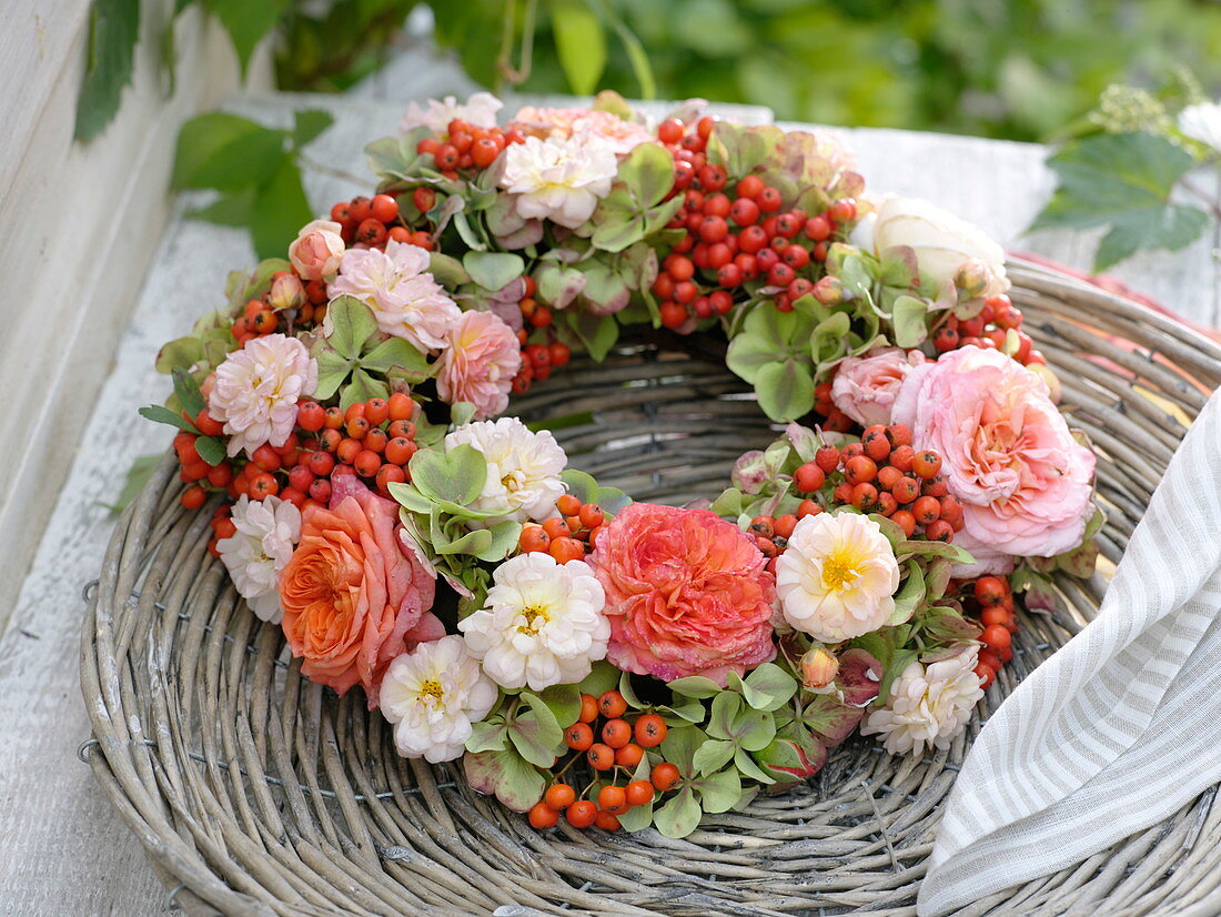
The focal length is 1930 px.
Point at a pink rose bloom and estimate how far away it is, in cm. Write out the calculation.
Pixel: (353, 592)
Edges: (349, 475), (370, 707)
Span in the image = √((370 − 349)² + (707 − 475)²) = 233 px
Actual span ≈ 7.6 cm
Depth = focal length × actual span ÷ span in the image = 1930 × 7.6 ÷ 233 = 63.0 cm
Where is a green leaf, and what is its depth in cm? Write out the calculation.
Pixel: (1123, 194)
Edges: (1048, 165), (1207, 214)
Span in the image = √((1207 − 1048)² + (214 − 165)²) = 166 px
Actual span ≈ 7.5 cm
Depth = focal length × actual span ÷ span in the image = 1930 × 7.5 ÷ 166 = 87.2 cm
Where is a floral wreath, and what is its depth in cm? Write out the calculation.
Pixel: (575, 562)
Edges: (150, 407), (1096, 525)
Span in the image = √((1096 − 150)² + (525 − 407)²) = 953 px
Actual span ≈ 32.6 cm
Depth = focal length × actual span ÷ span in the image = 1930 × 32.6 ÷ 953 = 66.0 cm
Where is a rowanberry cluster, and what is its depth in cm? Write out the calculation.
Pixel: (308, 453)
Edges: (183, 477), (415, 431)
Span in the image = √((415 − 183)² + (477 − 431)²) = 237 px
Actual span ≈ 8.0 cm
Depth = focal length × actual span ÷ span in the image = 1930 × 8.0 ÷ 237 = 65.1 cm
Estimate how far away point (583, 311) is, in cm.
73.3
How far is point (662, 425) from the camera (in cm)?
76.9
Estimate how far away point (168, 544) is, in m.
0.670
